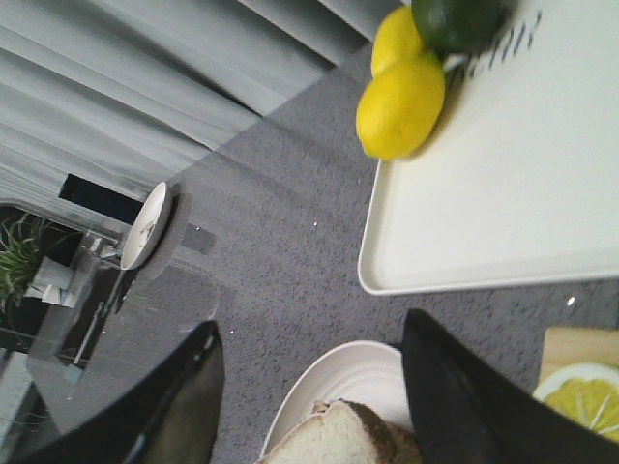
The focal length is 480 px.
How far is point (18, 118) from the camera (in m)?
1.075
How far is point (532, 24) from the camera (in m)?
0.349
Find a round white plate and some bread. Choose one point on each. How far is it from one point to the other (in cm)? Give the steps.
Round white plate: at (153, 205), depth ≈ 109.2 cm
Bread: at (342, 432), depth ≈ 25.1 cm
Offset across the image ≈ 39.7 cm
Depth offset = 109.2 - 25.1 = 84.1 cm
Straight-line distance = sqrt(offset across the image^2 + depth offset^2) = sqrt(39.7^2 + 84.1^2) = 93.0 cm
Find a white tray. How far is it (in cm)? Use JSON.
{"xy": [506, 200], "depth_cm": 30.0}
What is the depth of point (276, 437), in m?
0.367
